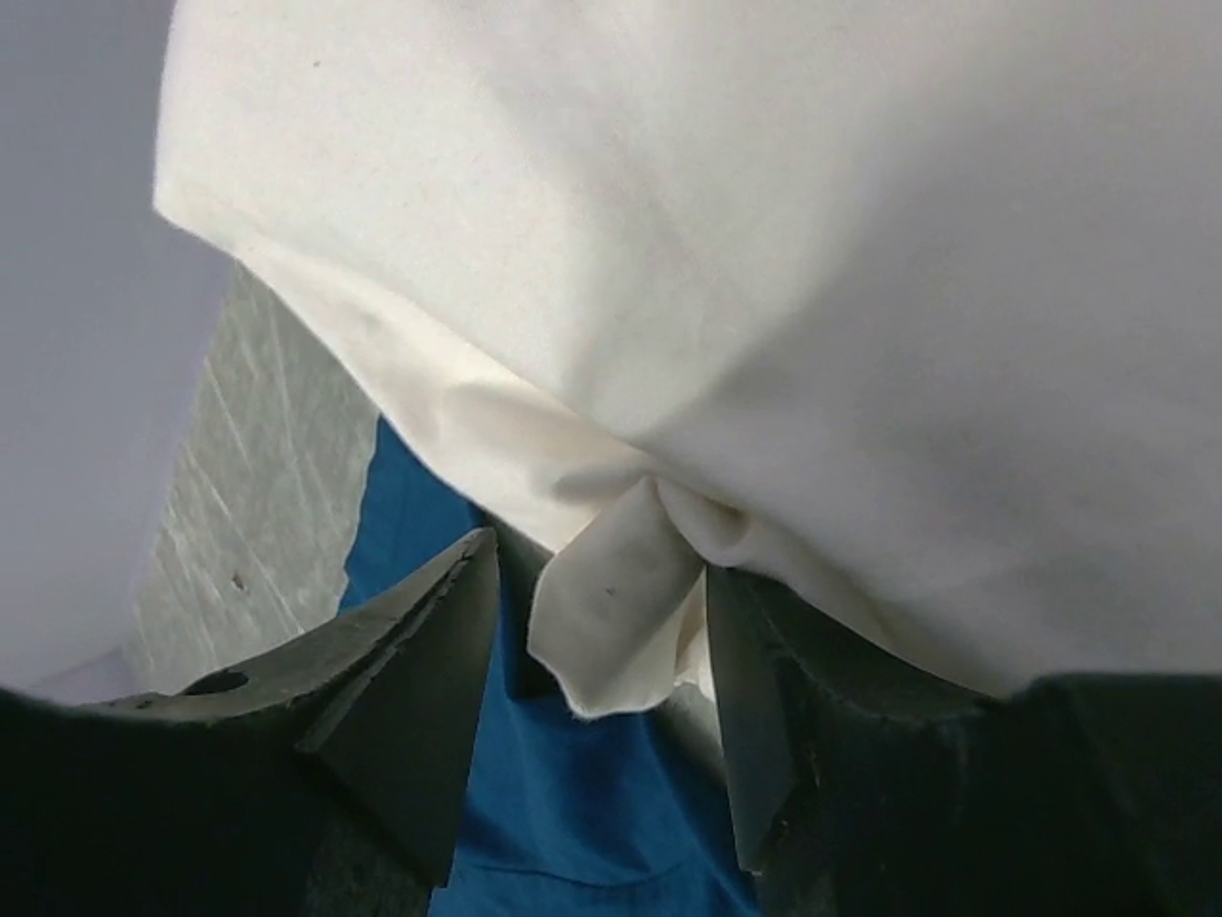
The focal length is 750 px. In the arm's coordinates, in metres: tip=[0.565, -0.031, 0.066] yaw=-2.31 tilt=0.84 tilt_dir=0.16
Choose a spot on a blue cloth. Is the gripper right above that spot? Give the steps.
Blue cloth: at (592, 816)
Going straight down, the gripper lands at: (599, 547)
Offset right in the picture ≈ -0.042 m
Offset up in the picture ≈ -0.135 m
Picture right, in the arm's axes = (cos(yaw), sin(yaw)) = (cos(-2.31), sin(-2.31)) = (-0.674, -0.739)
Picture up, in the arm's axes = (-sin(yaw), cos(yaw)) = (0.739, -0.674)
Move = offset right · picture right + offset up · picture up = -0.042 · (-0.674, -0.739) + (-0.135) · (0.739, -0.674) = (-0.071, 0.122) m
Goal = tip + move = (0.565, -0.031) + (-0.071, 0.122) = (0.494, 0.091) m
Distance to move = √((-0.071)² + 0.122²) = 0.141 m
Lined up (within 0.02 m)? 0.141 ≥ 0.02, so no
